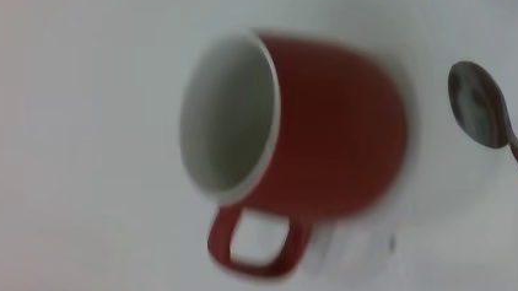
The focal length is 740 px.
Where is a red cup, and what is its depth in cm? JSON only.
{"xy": [292, 124], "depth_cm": 31.9}
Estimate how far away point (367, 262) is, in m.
0.39
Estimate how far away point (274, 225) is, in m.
0.45
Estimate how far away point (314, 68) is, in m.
0.34
